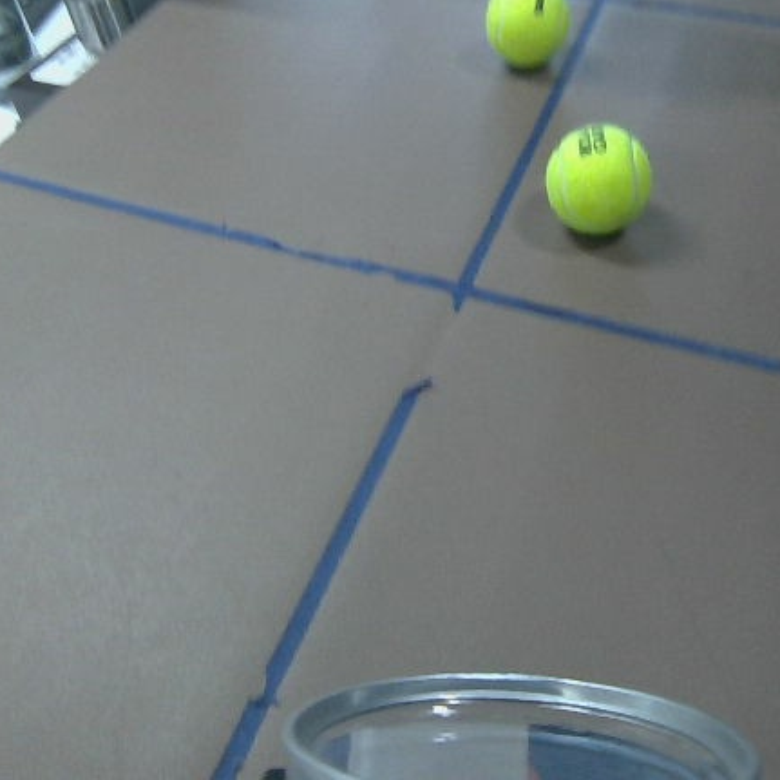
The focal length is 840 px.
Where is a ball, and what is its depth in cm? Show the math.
Location: (525, 6)
Endpoints: (487, 21), (569, 21)
Apparent size = 569 − 487 = 82 px
Actual size ≈ 6.6 cm
Depth = focal length × actual size / apparent size = 840 × 6.6 / 82 = 67.6 cm
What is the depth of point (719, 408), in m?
0.469
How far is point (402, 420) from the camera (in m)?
0.471
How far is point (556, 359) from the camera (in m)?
0.497
